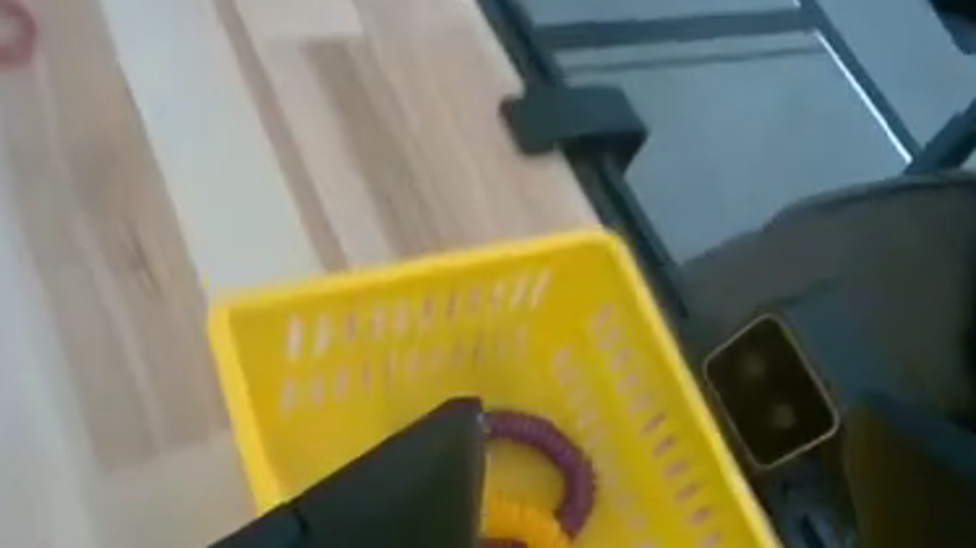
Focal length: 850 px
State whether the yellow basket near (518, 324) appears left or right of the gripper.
left
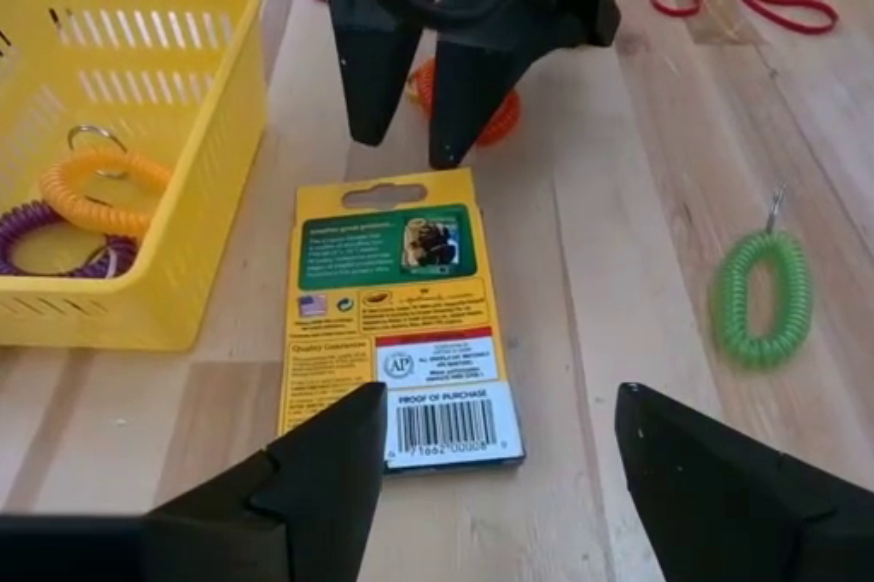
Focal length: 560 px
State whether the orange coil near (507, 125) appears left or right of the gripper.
right
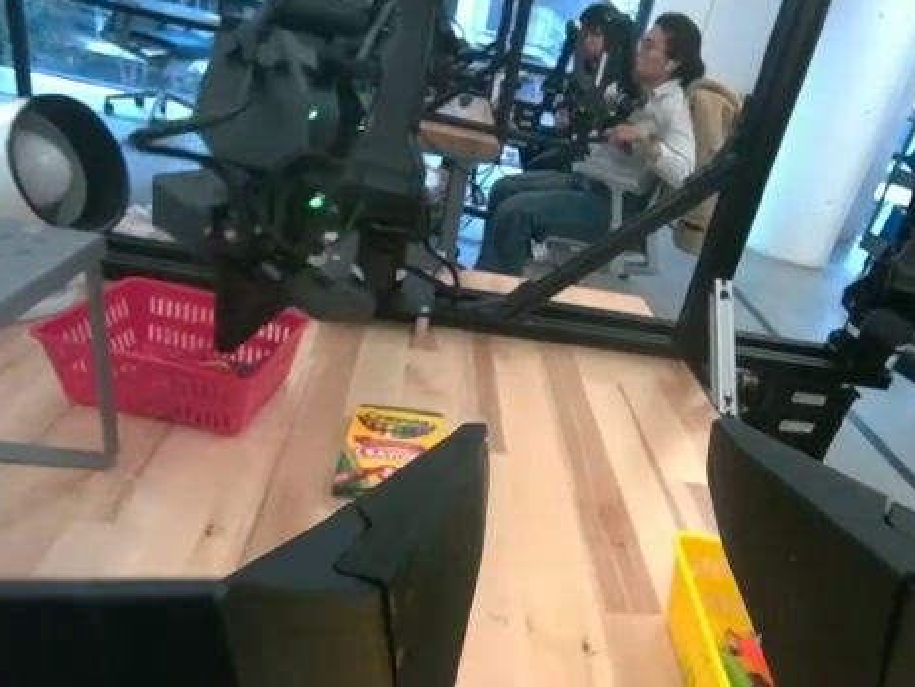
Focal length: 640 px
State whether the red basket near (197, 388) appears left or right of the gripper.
left
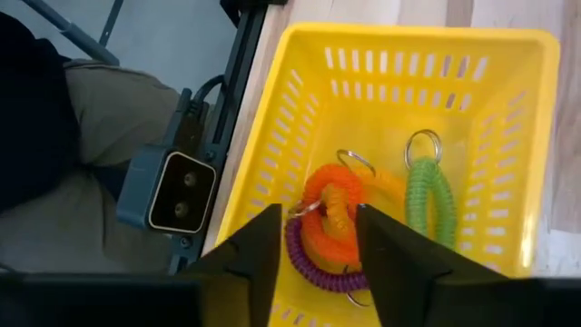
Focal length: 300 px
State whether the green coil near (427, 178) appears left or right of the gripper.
right
